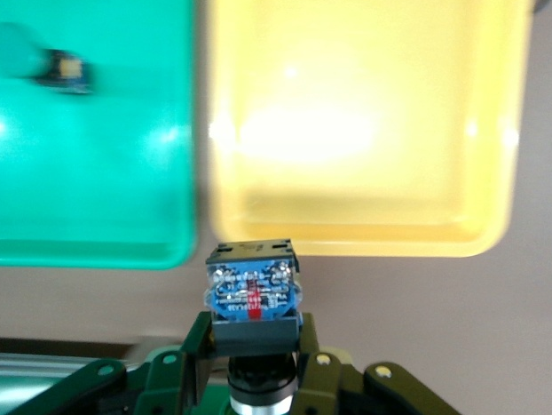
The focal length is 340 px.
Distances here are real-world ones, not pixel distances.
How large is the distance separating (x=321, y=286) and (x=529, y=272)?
0.688ft

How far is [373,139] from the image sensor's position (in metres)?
0.324

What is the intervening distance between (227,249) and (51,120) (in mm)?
280

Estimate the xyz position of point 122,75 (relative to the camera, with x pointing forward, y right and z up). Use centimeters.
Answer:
(31.9, -14.3, 12.2)

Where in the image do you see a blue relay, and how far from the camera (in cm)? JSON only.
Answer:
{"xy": [253, 294], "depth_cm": 13.0}

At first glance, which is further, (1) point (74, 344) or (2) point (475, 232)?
(1) point (74, 344)

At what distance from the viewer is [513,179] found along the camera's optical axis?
327 millimetres

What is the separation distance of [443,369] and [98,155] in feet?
1.336

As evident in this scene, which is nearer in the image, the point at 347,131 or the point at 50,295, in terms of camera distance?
the point at 347,131

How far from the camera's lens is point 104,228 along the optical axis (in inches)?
13.18

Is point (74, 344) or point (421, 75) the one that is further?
point (74, 344)

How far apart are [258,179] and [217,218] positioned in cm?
5.5

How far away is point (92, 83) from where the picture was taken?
0.320 meters

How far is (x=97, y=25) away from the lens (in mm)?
314

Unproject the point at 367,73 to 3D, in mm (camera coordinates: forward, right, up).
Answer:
(317, 85, 124)

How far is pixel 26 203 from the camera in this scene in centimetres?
33.4

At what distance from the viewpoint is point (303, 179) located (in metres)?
0.330

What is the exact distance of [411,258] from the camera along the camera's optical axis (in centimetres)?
33.8
